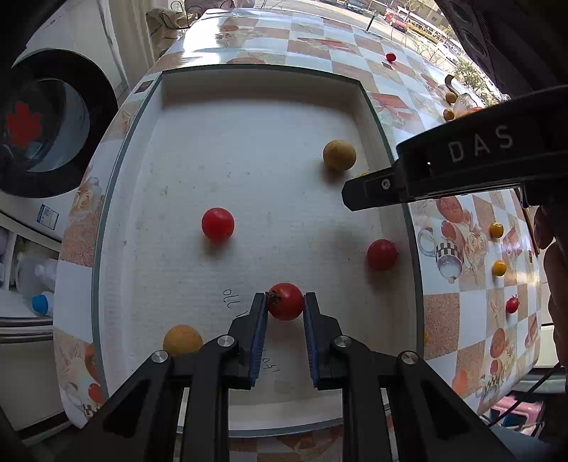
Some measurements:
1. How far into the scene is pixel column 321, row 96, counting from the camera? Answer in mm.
200mm.
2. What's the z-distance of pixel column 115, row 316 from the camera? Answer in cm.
11.1cm.
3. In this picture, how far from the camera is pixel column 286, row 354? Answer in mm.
132mm.
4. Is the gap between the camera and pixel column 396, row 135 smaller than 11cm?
No.
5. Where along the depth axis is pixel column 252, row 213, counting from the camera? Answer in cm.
15.3cm.
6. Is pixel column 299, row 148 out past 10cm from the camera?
Yes.
